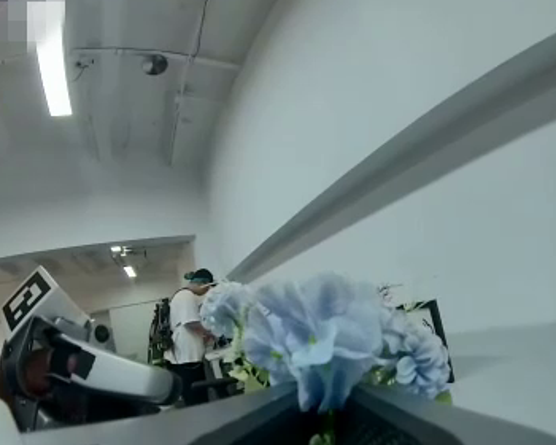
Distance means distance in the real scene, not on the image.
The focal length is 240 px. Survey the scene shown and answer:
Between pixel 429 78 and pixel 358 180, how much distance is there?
0.503 metres

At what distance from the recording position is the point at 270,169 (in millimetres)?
1574

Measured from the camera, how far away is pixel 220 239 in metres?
2.731

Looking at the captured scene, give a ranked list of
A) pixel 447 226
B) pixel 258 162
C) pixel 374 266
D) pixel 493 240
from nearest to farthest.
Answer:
pixel 493 240 → pixel 447 226 → pixel 374 266 → pixel 258 162

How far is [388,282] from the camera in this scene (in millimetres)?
928

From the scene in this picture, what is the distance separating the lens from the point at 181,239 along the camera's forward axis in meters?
3.115

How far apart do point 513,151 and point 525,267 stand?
357 millimetres

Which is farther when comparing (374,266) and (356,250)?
(356,250)

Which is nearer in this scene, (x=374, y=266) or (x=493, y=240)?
(x=493, y=240)

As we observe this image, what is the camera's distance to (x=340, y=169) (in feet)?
3.238

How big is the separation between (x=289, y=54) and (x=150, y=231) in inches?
95.97

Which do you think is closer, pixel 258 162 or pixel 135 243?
pixel 258 162

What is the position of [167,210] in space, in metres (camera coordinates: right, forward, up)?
(-1.394, 3.069, 0.174)

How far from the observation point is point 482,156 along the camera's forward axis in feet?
1.948

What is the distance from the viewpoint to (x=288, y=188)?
138.3 centimetres

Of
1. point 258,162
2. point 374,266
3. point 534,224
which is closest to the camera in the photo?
point 534,224

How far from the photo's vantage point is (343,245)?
1192 millimetres

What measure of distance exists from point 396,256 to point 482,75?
70.9 cm

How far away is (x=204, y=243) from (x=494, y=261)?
302.4 cm

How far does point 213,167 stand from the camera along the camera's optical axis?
2863 mm

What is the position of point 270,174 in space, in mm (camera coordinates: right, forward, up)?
(-50, 1576, 310)

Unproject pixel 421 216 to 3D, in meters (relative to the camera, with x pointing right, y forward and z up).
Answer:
(0.529, 0.795, 0.037)

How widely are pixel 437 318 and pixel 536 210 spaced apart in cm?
45.9
